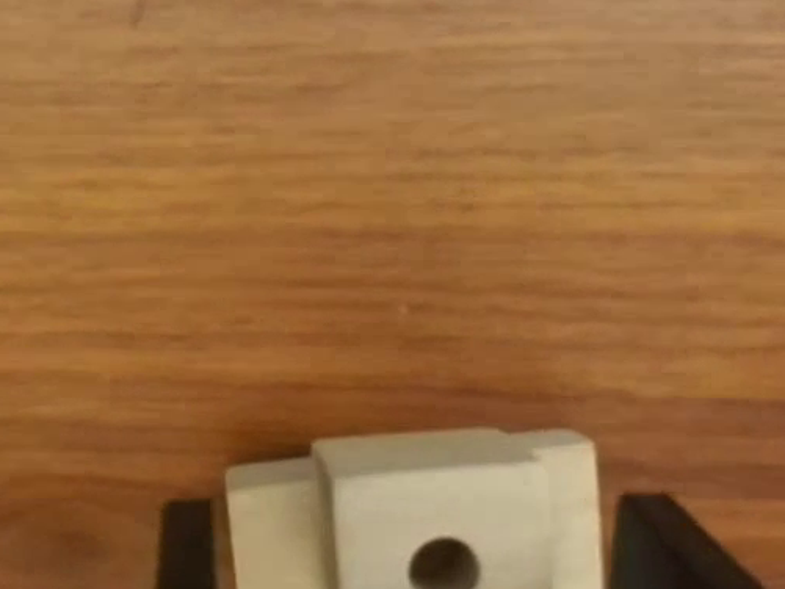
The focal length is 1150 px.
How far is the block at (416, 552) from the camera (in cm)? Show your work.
Real span ≈ 3.2 cm
Edges: (332, 558), (554, 543)
Span in pixels = √((554 - 332)² + (558 - 543)²) = 223 px
Depth = focal length · real span / span in pixels = 1150 · 3.2 / 223 = 16.5 cm
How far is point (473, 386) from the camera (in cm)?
20.2
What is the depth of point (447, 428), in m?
0.20
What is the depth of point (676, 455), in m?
0.20
